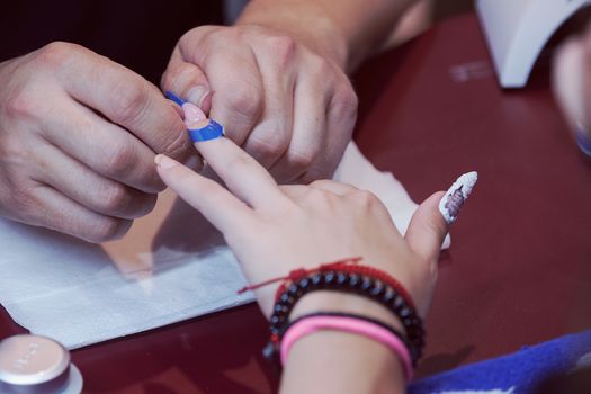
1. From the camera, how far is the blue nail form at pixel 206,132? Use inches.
approximately 25.0 inches
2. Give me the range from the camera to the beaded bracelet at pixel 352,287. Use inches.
approximately 22.2 inches
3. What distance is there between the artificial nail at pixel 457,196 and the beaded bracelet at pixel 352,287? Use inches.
approximately 3.7 inches
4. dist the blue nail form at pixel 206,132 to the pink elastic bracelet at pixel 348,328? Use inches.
approximately 5.6 inches
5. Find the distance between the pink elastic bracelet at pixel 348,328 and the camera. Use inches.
approximately 21.8 inches
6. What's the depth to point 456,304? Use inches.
approximately 26.5 inches
